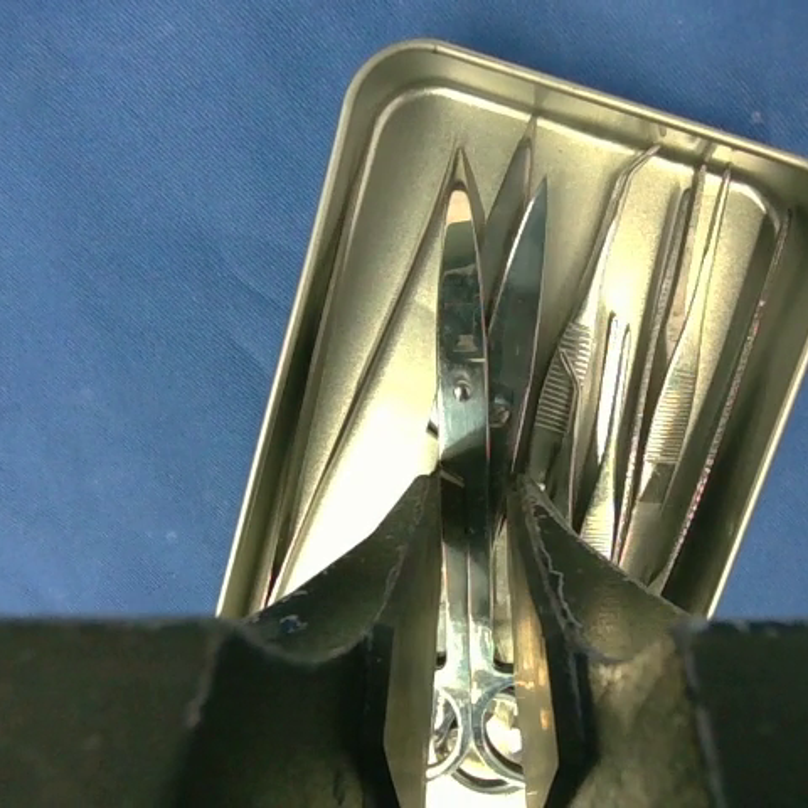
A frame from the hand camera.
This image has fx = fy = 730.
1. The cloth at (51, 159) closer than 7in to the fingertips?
Yes.
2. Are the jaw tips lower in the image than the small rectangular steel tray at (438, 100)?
Yes.
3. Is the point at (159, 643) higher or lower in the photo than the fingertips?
Lower.
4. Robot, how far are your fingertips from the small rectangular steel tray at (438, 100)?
Approx. 0.076m.
